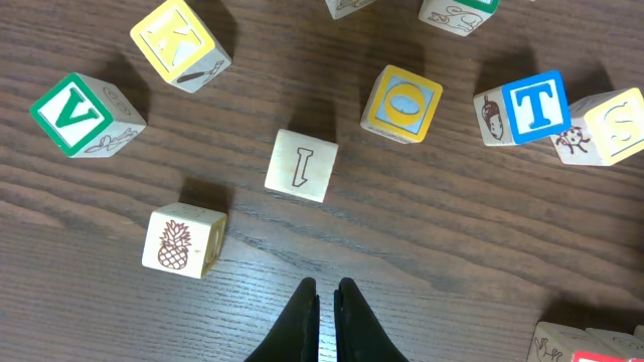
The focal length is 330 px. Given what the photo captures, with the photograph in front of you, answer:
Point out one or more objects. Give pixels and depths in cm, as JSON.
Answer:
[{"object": "plain outlined-I block", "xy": [300, 166], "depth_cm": 15.9}, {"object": "pineapple block", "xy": [183, 241], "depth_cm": 16.1}]

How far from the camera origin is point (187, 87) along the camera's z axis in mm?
173

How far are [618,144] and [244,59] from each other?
198 millimetres

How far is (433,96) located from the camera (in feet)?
0.516

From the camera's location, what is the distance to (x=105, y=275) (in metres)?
0.193

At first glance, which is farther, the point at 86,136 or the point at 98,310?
the point at 98,310

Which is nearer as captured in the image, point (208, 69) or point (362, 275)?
point (208, 69)

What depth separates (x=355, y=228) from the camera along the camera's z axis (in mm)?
193

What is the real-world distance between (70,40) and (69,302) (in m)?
0.153

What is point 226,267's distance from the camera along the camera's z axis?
0.636 feet

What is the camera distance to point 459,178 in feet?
0.626

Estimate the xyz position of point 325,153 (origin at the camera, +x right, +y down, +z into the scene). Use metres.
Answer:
(0.000, -0.013, 0.158)

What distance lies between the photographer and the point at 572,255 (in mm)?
196

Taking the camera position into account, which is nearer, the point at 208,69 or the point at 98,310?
the point at 208,69

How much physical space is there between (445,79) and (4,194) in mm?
263

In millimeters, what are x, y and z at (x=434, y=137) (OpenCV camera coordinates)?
(63, -25, 189)

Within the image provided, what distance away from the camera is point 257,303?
0.196 meters

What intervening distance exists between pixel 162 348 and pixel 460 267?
7.38 inches
